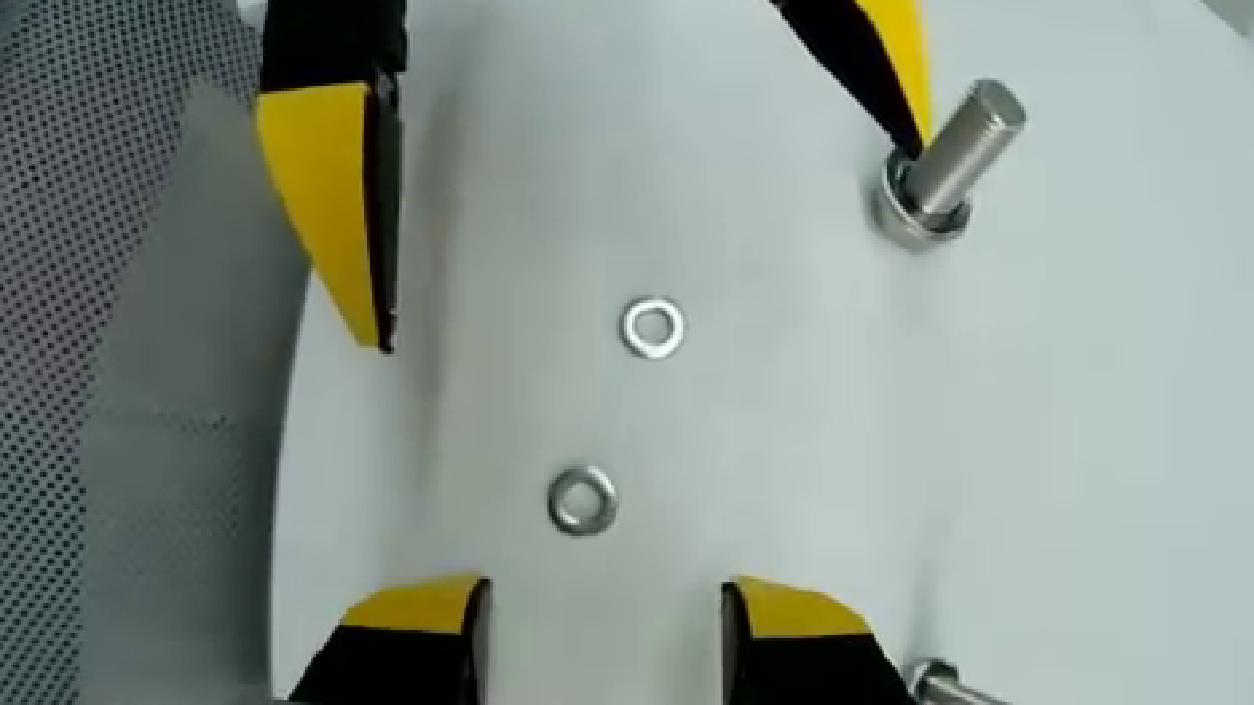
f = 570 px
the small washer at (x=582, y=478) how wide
2.0 centimeters
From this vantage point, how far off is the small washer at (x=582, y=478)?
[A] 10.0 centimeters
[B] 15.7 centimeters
B
